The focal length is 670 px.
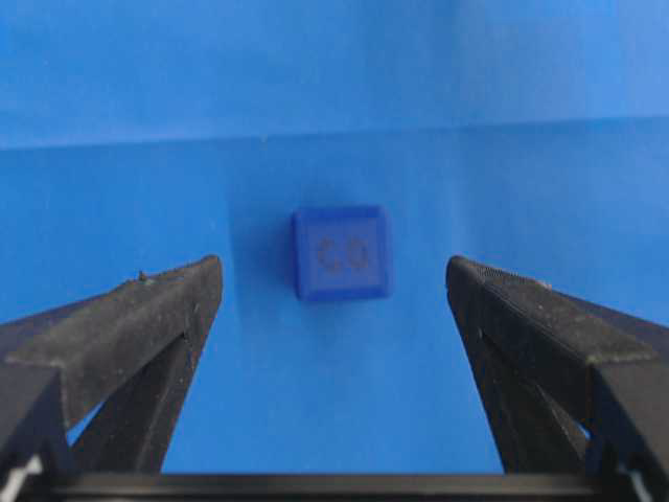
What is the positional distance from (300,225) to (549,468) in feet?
0.543

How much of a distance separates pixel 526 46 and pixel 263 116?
12.7 cm

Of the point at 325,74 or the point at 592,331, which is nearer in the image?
the point at 592,331

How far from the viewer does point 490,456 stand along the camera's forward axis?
0.316 metres

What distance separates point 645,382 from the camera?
0.089m

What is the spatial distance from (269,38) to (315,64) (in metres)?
0.024

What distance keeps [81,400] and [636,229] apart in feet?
0.949

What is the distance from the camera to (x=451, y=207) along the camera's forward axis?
1.024ft

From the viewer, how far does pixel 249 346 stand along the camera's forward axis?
310mm

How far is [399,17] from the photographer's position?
30.8cm

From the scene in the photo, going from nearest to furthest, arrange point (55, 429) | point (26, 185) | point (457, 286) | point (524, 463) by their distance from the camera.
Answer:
point (55, 429), point (524, 463), point (457, 286), point (26, 185)

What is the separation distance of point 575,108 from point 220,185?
0.171 m

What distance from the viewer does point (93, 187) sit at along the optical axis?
0.306 metres

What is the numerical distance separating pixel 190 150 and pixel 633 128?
20.9 cm

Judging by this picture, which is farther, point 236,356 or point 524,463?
point 236,356

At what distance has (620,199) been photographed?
315 mm

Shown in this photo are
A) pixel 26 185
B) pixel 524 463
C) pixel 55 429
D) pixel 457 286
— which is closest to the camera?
pixel 55 429

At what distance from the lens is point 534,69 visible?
31.1cm

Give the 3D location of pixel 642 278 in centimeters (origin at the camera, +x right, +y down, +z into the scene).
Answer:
(15.2, 1.5, 31.6)

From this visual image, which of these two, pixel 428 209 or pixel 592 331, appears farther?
pixel 428 209

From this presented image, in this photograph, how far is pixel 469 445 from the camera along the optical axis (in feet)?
1.034

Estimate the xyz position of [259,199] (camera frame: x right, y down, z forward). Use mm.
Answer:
(-29, -22, 309)

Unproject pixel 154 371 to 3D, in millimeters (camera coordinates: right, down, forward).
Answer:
(-35, 26, 137)
